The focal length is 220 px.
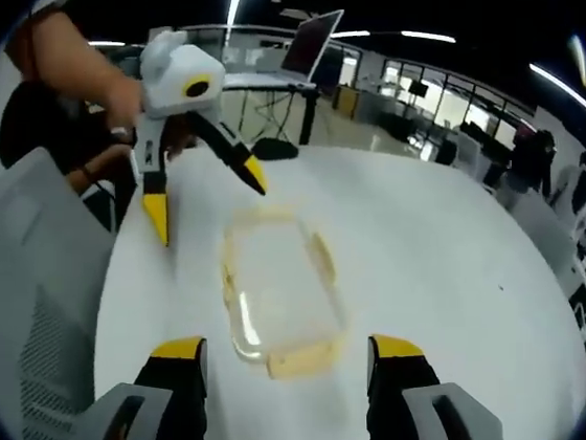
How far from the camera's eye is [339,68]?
13.290 ft

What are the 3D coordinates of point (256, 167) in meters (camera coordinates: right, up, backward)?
(-0.040, 0.060, -0.244)

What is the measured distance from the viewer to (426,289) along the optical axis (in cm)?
24.5

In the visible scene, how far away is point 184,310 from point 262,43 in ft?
17.95

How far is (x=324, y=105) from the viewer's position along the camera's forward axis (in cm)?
451.0

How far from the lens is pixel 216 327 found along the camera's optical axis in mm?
173

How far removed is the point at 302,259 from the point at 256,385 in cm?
14.8

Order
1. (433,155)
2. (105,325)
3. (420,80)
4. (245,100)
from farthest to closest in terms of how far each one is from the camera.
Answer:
(420,80)
(433,155)
(245,100)
(105,325)

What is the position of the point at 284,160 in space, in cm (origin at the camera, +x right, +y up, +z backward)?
(-1.8, 12.4, -45.4)

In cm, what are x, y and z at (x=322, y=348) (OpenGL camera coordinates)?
(2.8, -11.5, -17.4)

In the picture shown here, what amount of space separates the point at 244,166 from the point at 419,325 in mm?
268

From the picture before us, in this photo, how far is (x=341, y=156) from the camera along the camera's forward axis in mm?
532

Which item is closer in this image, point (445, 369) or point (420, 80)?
point (445, 369)

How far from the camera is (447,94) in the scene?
10.862ft

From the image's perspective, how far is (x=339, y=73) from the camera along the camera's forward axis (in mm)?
4114

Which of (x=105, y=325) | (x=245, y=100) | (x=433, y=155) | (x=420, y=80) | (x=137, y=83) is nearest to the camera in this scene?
(x=105, y=325)

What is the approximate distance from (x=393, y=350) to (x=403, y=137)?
4.67 meters

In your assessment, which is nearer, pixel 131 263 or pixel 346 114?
pixel 131 263

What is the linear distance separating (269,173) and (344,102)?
4501 millimetres

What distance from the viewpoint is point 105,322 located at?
0.465ft

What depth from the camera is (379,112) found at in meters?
3.97

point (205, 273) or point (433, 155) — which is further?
point (433, 155)

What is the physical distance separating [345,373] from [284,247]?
15.8 cm
